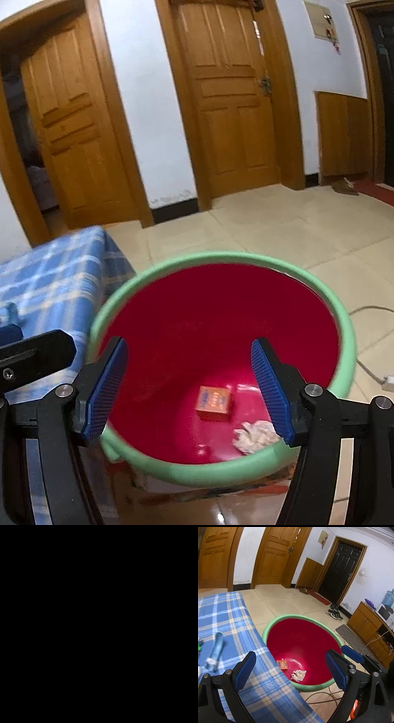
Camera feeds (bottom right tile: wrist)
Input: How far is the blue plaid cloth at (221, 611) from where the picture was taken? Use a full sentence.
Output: The depth of the blue plaid cloth at (221, 611) is 7.7 inches.
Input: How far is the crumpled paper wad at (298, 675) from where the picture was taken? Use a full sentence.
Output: The depth of the crumpled paper wad at (298, 675) is 14.6 inches.
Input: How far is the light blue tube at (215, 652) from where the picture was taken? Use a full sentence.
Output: The depth of the light blue tube at (215, 652) is 4.6 inches.
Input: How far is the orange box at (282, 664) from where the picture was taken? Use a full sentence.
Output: The depth of the orange box at (282, 664) is 14.8 inches.
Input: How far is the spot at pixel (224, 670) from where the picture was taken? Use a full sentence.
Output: The depth of the spot at pixel (224, 670) is 4.1 inches.
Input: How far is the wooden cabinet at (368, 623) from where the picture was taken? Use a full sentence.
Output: The depth of the wooden cabinet at (368, 623) is 51.6 inches.
